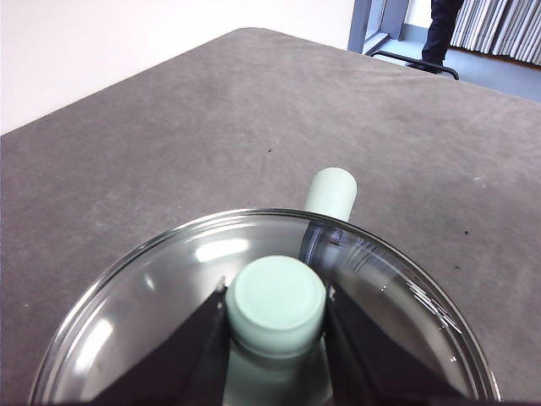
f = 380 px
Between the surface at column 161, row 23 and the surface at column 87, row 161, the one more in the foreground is the surface at column 87, row 161.
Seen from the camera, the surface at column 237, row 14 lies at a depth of 77.6 cm.
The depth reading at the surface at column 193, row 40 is 69.8 cm.
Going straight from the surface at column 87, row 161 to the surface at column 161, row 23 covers 30.0 cm.
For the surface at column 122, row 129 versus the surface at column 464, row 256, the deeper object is the surface at column 122, row 129.
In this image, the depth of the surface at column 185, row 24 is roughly 66.7 cm.
